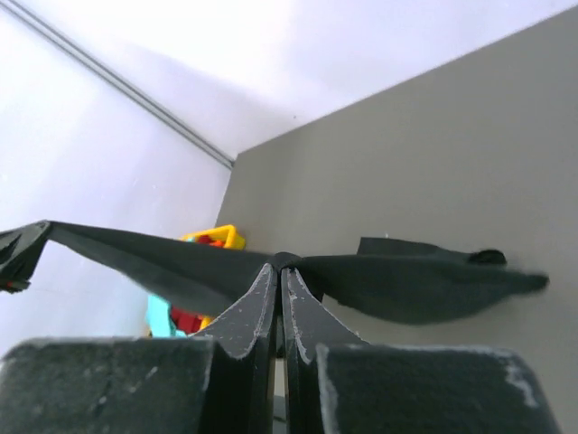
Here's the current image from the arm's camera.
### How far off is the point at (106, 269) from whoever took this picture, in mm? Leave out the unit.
920

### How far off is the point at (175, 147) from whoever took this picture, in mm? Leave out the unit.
1133

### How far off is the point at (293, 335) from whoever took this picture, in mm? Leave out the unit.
76

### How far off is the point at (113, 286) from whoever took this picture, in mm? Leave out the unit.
927

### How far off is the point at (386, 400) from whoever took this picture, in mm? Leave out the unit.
30

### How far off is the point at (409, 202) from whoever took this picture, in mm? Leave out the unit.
662

